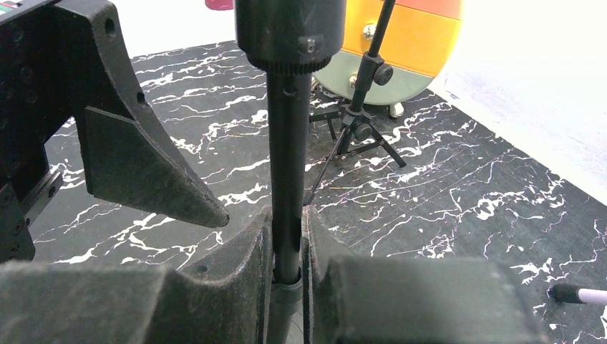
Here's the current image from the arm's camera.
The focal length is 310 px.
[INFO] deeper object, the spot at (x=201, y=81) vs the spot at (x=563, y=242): the spot at (x=201, y=81)
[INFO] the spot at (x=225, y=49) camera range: 62 cm
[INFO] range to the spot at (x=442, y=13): 40 cm
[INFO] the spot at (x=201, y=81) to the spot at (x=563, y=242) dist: 58 cm
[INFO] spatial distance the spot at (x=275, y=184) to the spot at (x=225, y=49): 60 cm
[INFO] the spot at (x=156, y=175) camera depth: 15 cm
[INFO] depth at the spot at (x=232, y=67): 58 cm
